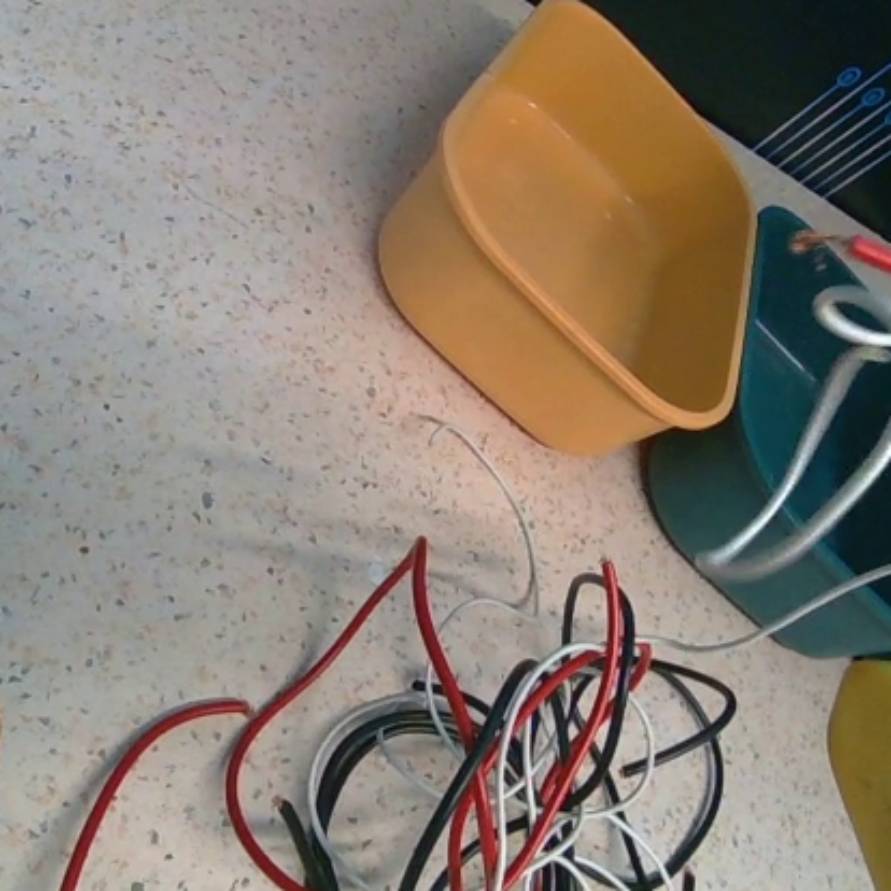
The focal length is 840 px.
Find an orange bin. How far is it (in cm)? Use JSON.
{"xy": [567, 246], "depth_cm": 44.8}
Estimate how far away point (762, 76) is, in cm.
64.7
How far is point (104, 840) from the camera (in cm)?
20.1
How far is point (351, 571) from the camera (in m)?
0.278
